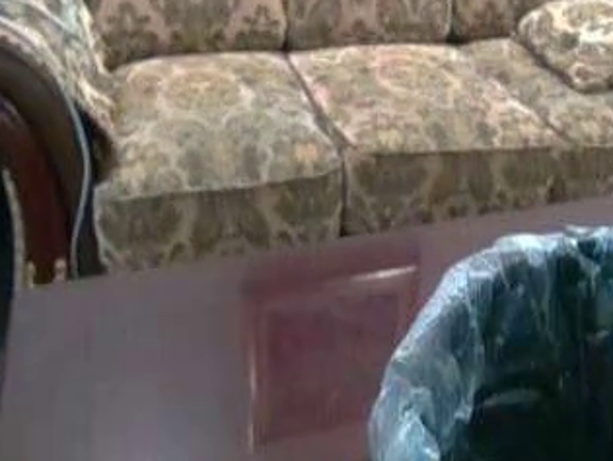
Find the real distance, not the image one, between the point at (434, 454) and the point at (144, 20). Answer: about 1.70 metres
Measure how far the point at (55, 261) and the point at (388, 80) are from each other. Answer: about 0.86 metres
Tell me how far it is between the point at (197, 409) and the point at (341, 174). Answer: about 0.73 metres
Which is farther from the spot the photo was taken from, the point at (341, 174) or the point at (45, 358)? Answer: the point at (341, 174)
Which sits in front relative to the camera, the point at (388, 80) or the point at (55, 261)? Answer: the point at (55, 261)
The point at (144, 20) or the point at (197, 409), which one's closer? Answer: the point at (197, 409)
